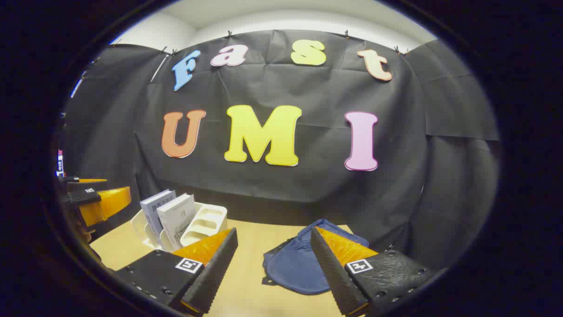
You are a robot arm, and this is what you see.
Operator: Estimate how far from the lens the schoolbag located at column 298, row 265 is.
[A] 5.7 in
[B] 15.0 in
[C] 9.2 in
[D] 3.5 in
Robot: [B] 15.0 in
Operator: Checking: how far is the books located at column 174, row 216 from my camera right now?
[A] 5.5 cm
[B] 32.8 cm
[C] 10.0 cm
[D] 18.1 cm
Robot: [B] 32.8 cm
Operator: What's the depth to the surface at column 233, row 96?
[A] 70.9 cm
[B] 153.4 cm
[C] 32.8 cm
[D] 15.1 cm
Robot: [A] 70.9 cm
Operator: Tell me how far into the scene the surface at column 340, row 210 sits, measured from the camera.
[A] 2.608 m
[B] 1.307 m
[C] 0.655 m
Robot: [C] 0.655 m
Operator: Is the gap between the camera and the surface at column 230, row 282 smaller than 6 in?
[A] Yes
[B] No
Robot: [B] No
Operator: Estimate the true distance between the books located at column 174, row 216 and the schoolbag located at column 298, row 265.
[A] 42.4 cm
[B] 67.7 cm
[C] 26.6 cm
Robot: [A] 42.4 cm
